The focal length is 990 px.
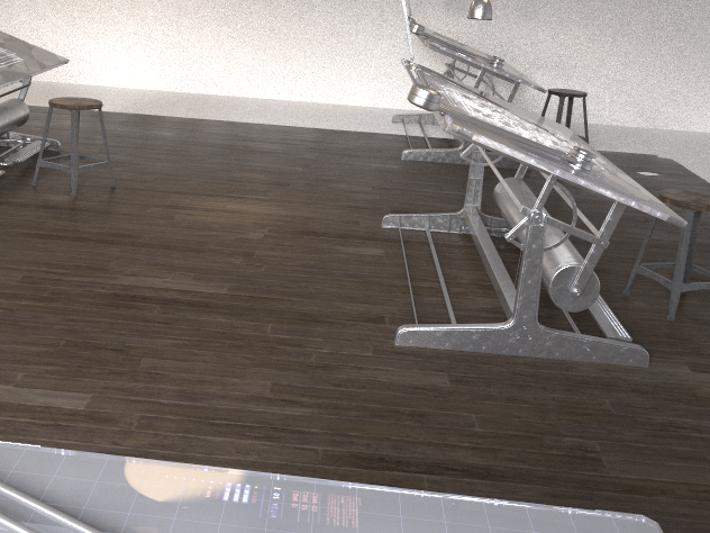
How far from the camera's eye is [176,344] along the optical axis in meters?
3.75

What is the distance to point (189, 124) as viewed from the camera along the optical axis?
8213 mm

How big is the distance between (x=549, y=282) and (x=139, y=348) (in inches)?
63.2

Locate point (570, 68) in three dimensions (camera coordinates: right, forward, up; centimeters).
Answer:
(214, 992, 197)

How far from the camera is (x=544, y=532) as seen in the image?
1.33 m

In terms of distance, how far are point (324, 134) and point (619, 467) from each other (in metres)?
5.47

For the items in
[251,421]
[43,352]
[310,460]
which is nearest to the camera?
[310,460]

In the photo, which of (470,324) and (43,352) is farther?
(470,324)

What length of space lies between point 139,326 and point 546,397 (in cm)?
155

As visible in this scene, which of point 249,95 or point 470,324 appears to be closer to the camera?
point 470,324

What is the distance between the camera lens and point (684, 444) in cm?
338

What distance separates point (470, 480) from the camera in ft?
9.88

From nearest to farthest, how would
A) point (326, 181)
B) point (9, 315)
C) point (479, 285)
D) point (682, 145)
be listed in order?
point (9, 315) < point (479, 285) < point (326, 181) < point (682, 145)

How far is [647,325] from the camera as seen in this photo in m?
4.45

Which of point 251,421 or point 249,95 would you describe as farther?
point 249,95

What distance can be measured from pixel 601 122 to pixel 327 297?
21.1ft

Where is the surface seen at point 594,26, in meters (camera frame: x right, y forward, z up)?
(2.36, 9.80, 2.36)

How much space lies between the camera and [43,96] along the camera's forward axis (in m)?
9.02

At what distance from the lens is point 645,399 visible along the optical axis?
3.69 m

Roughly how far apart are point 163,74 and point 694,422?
7.49 m

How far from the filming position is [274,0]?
969 cm

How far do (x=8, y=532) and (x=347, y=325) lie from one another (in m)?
2.96

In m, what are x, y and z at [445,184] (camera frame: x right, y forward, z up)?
(0.61, 6.80, 0.56)
